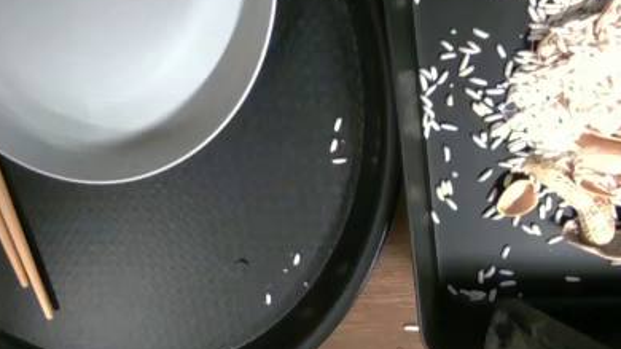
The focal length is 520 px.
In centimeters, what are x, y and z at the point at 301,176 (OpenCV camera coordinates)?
(-0.5, 0.0, 23.8)

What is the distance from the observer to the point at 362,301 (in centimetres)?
26.7

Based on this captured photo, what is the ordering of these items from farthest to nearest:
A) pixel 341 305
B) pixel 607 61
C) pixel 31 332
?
pixel 31 332
pixel 341 305
pixel 607 61

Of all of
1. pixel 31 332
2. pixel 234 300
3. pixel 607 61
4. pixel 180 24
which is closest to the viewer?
pixel 607 61

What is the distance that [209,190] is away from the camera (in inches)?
9.77

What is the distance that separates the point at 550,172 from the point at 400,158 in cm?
5.9

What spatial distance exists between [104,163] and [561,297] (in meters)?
0.216

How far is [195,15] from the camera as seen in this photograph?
0.213 meters

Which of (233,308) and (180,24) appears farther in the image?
(233,308)

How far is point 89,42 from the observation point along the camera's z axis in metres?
0.225

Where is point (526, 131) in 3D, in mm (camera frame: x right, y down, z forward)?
(84, -18, 216)

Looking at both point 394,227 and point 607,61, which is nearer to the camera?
point 607,61

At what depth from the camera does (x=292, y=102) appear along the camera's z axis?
0.736ft

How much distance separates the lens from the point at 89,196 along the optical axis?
0.261 m

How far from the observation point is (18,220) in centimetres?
27.5

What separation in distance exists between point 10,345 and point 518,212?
0.304m

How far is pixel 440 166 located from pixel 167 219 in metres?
0.133

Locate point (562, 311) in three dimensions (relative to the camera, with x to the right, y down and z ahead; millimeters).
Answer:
(108, 59, 245)

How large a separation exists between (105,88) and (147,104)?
0.022 metres

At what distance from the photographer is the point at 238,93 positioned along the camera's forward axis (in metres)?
0.209

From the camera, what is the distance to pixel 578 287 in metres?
0.242

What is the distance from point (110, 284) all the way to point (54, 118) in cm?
9.9

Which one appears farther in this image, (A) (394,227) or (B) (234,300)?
(B) (234,300)
